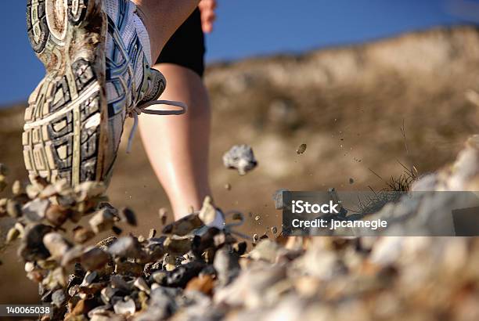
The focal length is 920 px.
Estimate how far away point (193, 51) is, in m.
1.686
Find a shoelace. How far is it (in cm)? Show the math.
Pixel: (152, 112)
Opposite edges: (130, 131), (181, 102)
Span in the image = sqrt((181 - 130)^2 + (131 - 102)^2) = 59 px
Actual span: about 8.4 cm
Depth = focal length * actual span / span in the image = 920 * 8.4 / 59 = 131.0 cm
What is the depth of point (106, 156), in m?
1.136
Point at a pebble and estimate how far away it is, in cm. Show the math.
Pixel: (240, 159)
Opposite edges: (223, 155), (257, 162)
Span in the image = sqrt((257 - 223)^2 + (162 - 155)^2) = 35 px
Actual span: about 5.5 cm
Depth = focal length * actual span / span in the image = 920 * 5.5 / 35 = 144.6 cm
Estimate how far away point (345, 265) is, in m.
0.921
